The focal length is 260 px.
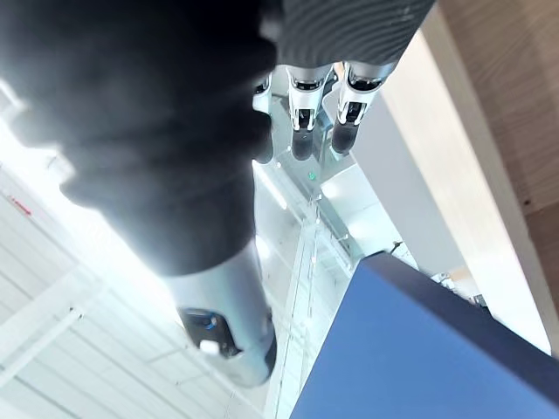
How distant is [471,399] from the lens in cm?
9.0

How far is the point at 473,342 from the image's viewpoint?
0.09 m

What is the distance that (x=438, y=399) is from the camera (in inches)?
4.91

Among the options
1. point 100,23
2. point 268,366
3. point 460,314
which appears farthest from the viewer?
point 460,314

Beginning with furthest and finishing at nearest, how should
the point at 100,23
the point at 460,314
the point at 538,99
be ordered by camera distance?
the point at 538,99 > the point at 460,314 > the point at 100,23

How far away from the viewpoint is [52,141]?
50 mm

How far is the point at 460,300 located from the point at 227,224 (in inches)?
6.26

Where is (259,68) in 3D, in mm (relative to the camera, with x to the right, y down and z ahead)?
(-3, -34, 61)

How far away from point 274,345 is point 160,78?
0.263 feet

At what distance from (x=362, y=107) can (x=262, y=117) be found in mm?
103

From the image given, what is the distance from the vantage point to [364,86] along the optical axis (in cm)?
12.3

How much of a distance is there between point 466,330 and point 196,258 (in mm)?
104

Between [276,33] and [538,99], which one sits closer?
[276,33]

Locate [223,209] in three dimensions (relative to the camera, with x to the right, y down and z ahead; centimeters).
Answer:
(-1.1, -0.2, 6.1)

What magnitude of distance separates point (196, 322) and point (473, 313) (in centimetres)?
11.1

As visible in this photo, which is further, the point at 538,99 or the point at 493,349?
the point at 538,99

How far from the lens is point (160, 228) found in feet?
0.20

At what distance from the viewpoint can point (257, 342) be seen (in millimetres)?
77

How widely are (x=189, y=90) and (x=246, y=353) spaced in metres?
0.07

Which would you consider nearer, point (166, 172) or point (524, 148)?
point (166, 172)

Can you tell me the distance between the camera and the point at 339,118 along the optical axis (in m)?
0.16

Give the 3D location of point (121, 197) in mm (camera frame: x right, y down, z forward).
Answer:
(-31, -5, 56)

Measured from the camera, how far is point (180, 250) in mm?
63
